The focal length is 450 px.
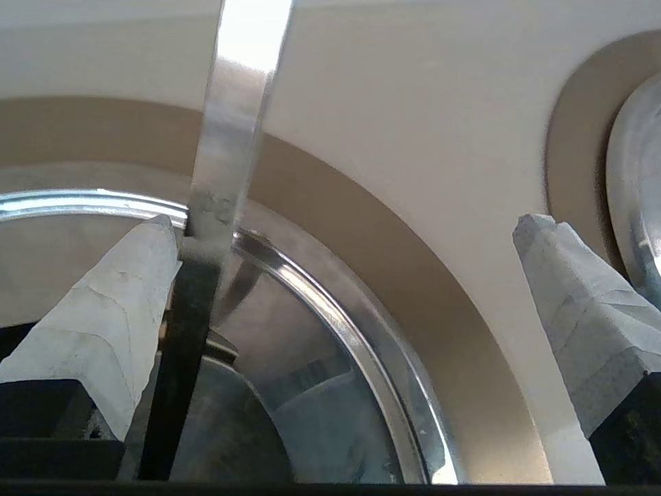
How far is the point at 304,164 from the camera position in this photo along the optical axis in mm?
193

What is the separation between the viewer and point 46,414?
6.5 centimetres

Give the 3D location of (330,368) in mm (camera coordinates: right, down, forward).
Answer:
(0, 43, 161)

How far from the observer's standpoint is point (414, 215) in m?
0.196

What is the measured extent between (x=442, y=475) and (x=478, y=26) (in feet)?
0.749

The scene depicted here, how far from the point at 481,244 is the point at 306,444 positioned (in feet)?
0.367

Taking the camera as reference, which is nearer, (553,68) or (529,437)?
(529,437)

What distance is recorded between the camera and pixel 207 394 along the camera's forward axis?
0.483 ft

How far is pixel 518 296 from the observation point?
0.193m

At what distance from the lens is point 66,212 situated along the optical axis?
157mm

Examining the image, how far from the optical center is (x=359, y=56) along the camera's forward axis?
0.227 m

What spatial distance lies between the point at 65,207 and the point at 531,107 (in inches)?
8.80

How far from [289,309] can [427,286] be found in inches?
2.22

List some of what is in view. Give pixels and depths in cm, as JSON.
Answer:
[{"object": "flange", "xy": [330, 308], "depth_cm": 16.8}, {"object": "tall steel rod", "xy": [232, 125], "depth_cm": 10.3}]

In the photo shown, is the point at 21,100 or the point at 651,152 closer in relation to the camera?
the point at 21,100

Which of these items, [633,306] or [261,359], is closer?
[633,306]

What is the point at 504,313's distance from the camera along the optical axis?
18.7 centimetres

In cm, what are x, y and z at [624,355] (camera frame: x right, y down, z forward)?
(5.2, 1.9, 8.1)
